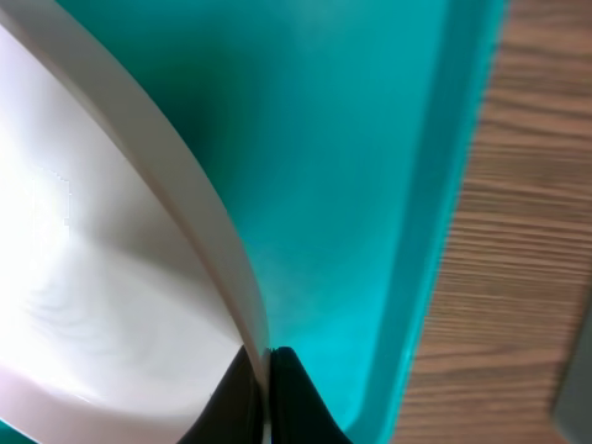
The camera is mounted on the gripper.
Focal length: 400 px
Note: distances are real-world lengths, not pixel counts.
dist the spot at (252, 231) to the spot at (498, 175) ... 119 mm
the spot at (260, 407) distance to camera ... 72 mm
measured distance the spot at (482, 378) to the spot at (260, 407) ... 212 mm
viewer distance to the spot at (262, 241) ... 197 mm
depth to the spot at (498, 175) ... 194 mm
the spot at (454, 205) to the spot at (262, 241) dist ... 95 mm
